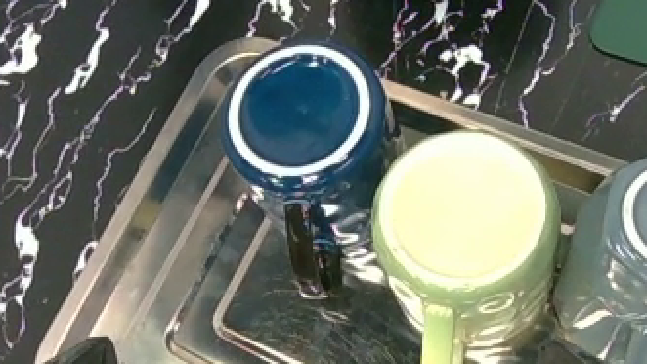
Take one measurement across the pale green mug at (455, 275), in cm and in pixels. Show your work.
True size ≈ 7.2 cm
Edge pixels: (396, 293), (556, 247)
Size in pixels = √((556 − 396)² + (293 − 247)²) = 166 px
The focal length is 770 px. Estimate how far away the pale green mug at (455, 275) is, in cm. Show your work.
Distance from the camera = focal length × true size ÷ size in pixels = 770 × 7.2 ÷ 166 = 33.4 cm
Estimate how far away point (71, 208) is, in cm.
48.1
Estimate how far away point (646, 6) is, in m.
0.435
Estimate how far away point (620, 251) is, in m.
0.290
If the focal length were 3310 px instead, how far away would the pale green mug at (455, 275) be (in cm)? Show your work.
Distance from the camera = focal length × true size ÷ size in pixels = 3310 × 7.2 ÷ 166 = 143.6 cm
